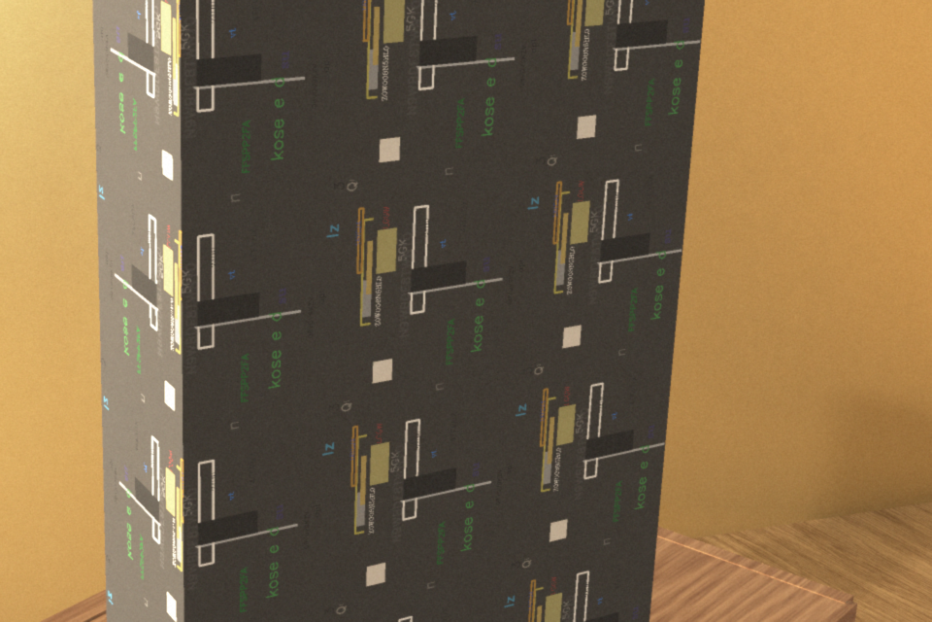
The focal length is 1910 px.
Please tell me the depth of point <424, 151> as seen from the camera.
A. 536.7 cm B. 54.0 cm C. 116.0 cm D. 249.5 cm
B
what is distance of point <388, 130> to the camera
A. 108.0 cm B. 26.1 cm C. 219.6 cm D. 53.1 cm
D
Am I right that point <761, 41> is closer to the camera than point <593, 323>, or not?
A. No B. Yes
A
